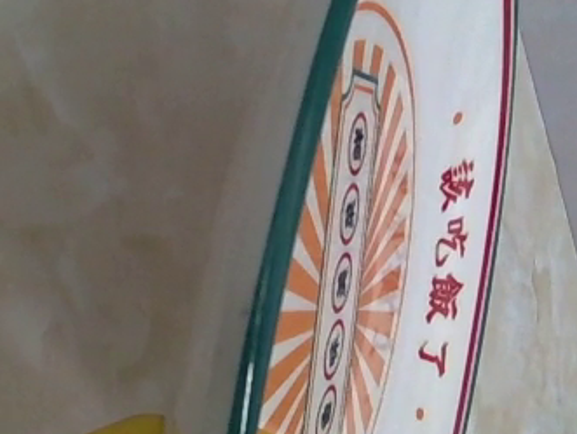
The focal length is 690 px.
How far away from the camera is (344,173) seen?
0.14 m

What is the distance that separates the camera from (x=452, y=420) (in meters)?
0.23

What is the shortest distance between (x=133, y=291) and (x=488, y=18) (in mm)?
117

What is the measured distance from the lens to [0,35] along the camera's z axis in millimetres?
134

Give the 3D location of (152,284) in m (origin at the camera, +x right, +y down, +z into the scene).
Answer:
(-0.034, 0.017, 0.170)

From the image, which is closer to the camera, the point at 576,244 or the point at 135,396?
the point at 135,396

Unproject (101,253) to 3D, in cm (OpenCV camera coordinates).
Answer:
(-4.4, 0.9, 15.8)

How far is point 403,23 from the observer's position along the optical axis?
0.15m

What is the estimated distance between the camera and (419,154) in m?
0.19

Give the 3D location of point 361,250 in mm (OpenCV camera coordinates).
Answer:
(16, 8, 163)

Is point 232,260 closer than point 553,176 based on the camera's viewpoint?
Yes

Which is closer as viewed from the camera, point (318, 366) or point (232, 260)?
point (232, 260)

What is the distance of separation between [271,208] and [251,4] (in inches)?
5.85

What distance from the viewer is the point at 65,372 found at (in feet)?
0.49

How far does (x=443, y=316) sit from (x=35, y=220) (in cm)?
12.7

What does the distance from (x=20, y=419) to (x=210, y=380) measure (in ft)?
0.33

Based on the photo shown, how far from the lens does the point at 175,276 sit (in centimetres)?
17.7

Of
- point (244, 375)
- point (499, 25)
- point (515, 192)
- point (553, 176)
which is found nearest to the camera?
point (244, 375)

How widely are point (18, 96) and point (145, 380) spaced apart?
7.7 cm

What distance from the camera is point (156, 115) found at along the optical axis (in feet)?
0.56

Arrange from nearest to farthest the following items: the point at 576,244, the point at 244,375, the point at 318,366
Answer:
the point at 244,375, the point at 318,366, the point at 576,244

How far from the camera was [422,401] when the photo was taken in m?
0.21

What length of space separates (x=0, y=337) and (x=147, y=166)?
55 mm
